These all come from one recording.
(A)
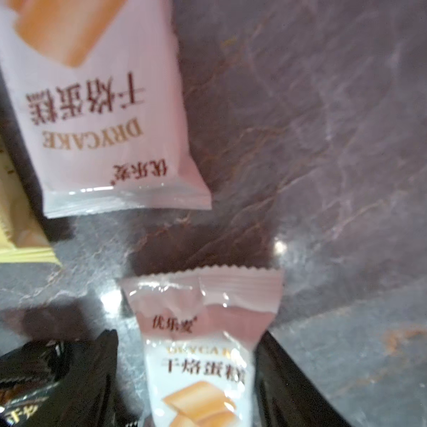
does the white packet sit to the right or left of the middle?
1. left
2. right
1.
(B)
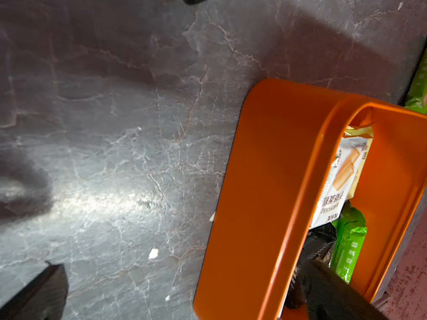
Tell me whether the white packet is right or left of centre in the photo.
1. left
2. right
2.
